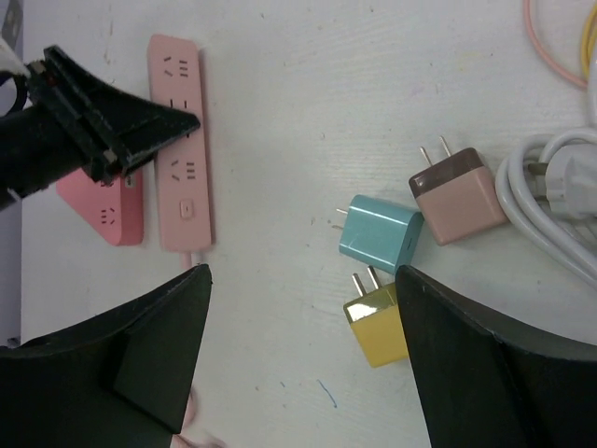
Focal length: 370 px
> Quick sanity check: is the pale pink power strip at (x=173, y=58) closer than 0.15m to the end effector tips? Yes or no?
no
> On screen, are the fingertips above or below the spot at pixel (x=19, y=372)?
above
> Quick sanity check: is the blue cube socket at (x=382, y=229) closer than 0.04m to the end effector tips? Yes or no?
no
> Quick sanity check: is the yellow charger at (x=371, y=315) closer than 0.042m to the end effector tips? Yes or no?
no
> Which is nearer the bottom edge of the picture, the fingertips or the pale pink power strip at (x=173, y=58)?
the fingertips
